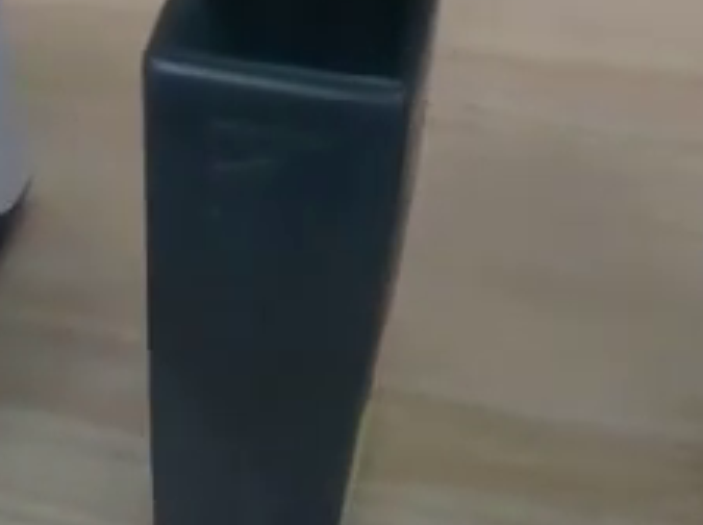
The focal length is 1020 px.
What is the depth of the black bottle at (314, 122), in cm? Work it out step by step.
True size ≈ 3.4 cm
Edges: (145, 98), (417, 138)
Size in the image = √((417 − 145)² + (138 − 98)²) = 275 px
Distance from the camera = focal length × true size / size in the image = 1020 × 3.4 / 275 = 12.6 cm
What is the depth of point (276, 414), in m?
0.159
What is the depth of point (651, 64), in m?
0.334
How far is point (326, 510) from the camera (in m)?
0.173
